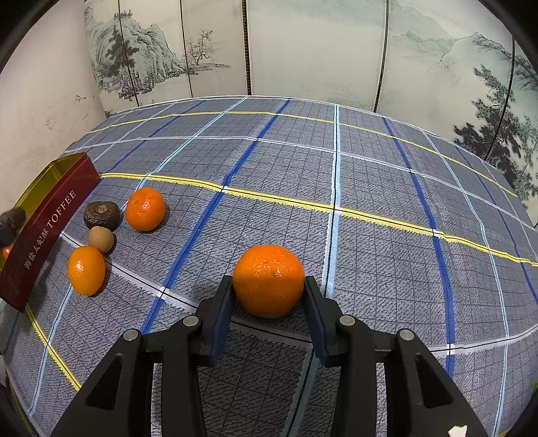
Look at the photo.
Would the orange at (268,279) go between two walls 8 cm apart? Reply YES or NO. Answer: YES
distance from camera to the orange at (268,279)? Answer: 98 mm
